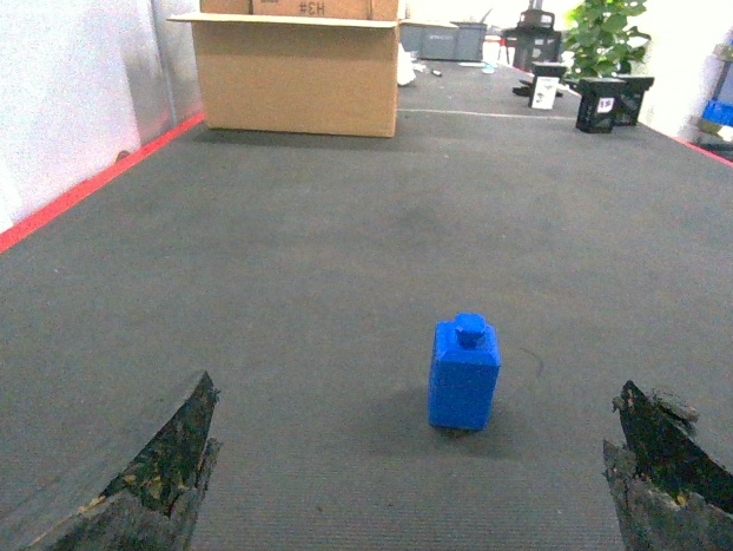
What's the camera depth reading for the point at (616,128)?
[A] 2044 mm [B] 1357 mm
[B]
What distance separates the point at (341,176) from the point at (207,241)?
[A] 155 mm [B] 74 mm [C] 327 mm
[C]
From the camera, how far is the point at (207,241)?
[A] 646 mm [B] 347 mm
[A]
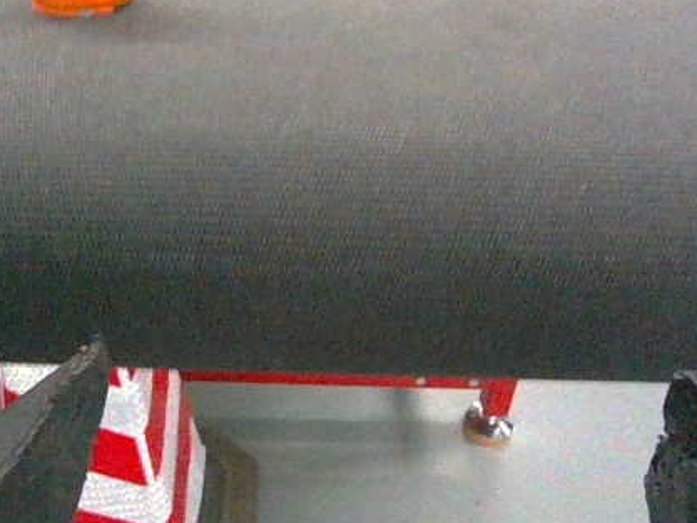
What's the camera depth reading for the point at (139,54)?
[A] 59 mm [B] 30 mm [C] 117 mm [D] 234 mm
[D]
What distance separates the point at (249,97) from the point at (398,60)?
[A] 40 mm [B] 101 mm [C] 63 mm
[C]
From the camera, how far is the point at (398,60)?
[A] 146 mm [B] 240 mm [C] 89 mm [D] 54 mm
[B]
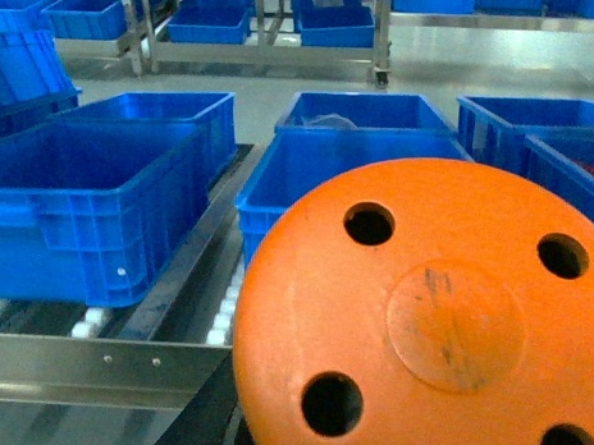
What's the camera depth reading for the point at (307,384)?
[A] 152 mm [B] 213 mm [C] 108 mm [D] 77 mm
[D]
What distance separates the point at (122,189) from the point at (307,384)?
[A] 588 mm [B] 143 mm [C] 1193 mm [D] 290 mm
[A]
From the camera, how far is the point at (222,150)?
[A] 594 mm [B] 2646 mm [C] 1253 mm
[C]
